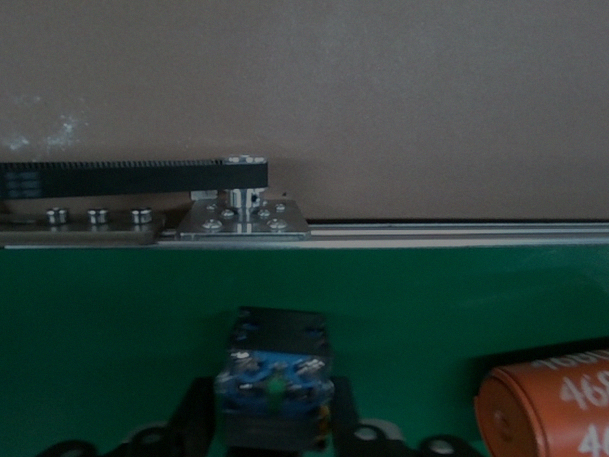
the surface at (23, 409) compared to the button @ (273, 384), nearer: The button @ (273, 384).
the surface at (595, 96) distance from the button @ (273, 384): 0.227 meters.
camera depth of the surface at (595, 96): 0.228 meters.
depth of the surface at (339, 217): 0.225 meters.
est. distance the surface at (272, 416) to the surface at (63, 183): 0.107 meters.
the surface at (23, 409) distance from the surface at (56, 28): 0.159 meters.
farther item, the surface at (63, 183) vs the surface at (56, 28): The surface at (56, 28).
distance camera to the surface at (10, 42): 0.182 meters.
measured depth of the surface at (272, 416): 0.130 meters.
